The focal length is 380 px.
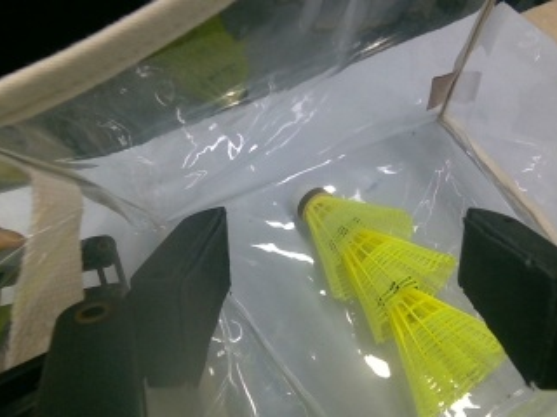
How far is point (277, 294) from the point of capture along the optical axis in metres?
0.248

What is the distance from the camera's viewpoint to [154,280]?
0.071 meters

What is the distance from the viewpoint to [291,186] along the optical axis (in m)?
0.286

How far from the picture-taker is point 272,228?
272 mm

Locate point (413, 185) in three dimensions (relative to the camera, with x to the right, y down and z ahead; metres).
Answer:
(0.101, -0.018, 0.274)

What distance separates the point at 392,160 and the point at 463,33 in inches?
6.74

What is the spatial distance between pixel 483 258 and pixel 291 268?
0.177 m

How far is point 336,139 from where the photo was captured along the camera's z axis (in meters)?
0.302

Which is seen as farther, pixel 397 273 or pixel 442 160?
pixel 442 160

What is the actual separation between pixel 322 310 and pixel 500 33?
1.019ft

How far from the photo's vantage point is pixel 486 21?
219mm

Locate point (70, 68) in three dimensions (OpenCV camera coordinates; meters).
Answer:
(-0.044, -0.030, 0.084)

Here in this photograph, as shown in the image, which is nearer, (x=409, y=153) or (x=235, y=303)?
(x=235, y=303)

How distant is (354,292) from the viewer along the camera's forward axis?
0.225 meters

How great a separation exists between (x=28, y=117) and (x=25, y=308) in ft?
0.178

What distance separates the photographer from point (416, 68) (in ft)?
1.091

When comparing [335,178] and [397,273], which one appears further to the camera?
[335,178]
